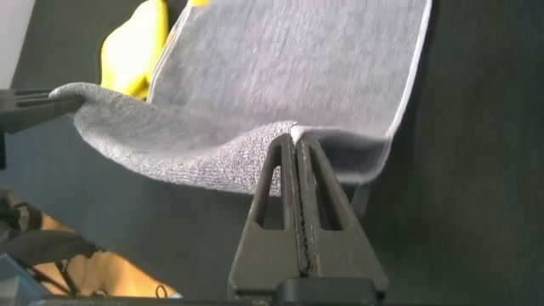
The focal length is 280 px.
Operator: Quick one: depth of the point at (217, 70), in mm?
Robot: 362 mm
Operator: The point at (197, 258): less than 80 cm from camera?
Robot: Yep
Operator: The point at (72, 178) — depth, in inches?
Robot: 19.7 in
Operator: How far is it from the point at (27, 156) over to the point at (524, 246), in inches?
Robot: 32.4 in
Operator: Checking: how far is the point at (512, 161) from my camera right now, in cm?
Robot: 20.8 cm
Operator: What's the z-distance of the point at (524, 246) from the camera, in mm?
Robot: 198 mm
